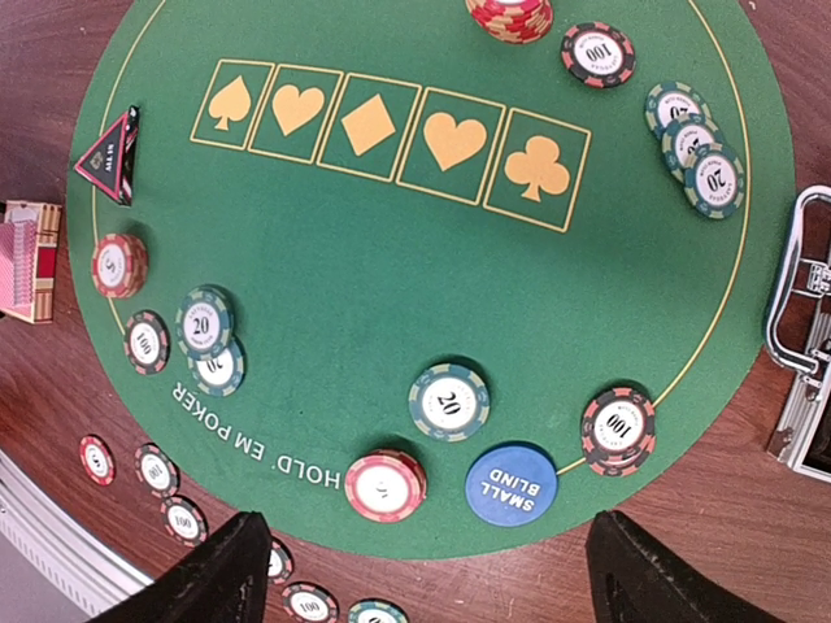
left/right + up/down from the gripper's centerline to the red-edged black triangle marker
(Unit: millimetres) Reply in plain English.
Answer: I'd say 214 mm left and 82 mm up.
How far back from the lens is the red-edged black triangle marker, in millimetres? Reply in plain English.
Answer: It's 231 mm away.
